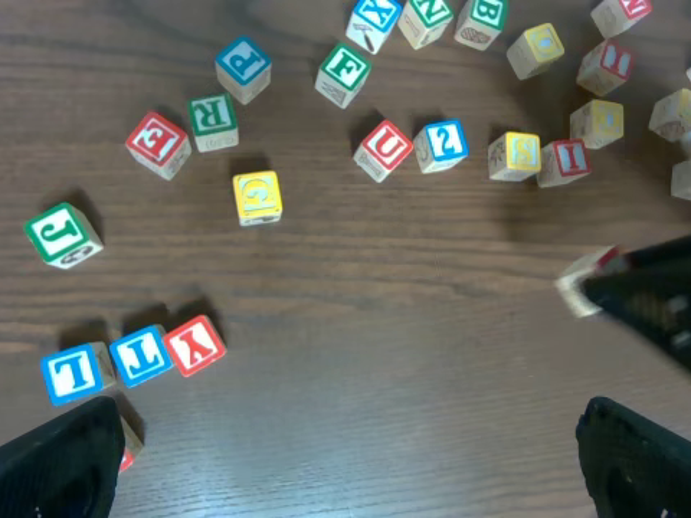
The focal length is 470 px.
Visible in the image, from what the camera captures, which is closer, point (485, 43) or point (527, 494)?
point (527, 494)

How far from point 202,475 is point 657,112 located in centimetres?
49.4

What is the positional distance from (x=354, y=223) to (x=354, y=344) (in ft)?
0.30

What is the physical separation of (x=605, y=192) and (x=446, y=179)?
152 mm

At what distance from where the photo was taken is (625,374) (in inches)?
15.57

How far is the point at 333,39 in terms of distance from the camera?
1.255 ft

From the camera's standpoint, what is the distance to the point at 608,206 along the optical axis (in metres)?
0.41

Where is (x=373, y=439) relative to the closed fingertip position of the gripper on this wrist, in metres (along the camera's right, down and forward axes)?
(0.022, 0.100, 0.251)

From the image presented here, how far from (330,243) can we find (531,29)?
24.6 cm

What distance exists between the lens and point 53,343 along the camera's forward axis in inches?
12.30

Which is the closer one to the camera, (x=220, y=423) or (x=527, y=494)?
(x=220, y=423)

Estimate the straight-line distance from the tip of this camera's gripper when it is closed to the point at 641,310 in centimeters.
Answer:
21.8

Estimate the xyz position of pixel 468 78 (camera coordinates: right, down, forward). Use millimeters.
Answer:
(106, -156, 403)

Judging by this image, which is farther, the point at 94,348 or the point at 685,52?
the point at 685,52

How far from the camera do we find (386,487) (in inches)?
13.53

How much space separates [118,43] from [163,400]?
0.26 meters

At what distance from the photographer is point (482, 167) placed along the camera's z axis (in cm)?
39.4

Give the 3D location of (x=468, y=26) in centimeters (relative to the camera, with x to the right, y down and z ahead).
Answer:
(10.2, -19.3, 38.5)

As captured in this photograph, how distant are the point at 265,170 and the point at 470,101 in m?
0.19

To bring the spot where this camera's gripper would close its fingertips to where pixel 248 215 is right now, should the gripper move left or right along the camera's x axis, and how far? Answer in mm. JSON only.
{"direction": "left", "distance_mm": 66}

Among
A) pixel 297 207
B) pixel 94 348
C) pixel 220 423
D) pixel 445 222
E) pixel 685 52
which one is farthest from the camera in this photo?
pixel 685 52

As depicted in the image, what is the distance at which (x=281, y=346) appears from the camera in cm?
34.2

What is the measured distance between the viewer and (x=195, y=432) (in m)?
0.32

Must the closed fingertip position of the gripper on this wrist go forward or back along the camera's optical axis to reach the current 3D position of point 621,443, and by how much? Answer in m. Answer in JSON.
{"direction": "back", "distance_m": 0.017}

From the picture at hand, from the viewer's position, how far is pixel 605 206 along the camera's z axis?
414mm

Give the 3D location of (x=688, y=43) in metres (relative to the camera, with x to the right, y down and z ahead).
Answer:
(0.341, -0.214, 0.459)

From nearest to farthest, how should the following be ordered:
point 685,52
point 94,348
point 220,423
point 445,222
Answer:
point 94,348
point 220,423
point 445,222
point 685,52
